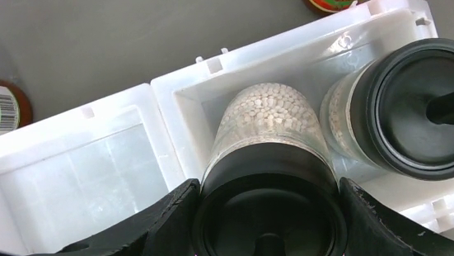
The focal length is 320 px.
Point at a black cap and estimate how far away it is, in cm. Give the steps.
Location: (394, 132)
Opposite edges: (424, 40), (424, 178)
Span in the image = 178 - 40 = 138 px
True span: about 5.9 cm
Distance from the camera = focal length * true span / span in the image = 320 * 5.9 / 138 = 13.7 cm
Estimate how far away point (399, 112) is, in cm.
13.7
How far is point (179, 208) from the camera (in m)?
0.110
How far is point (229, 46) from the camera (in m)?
0.243
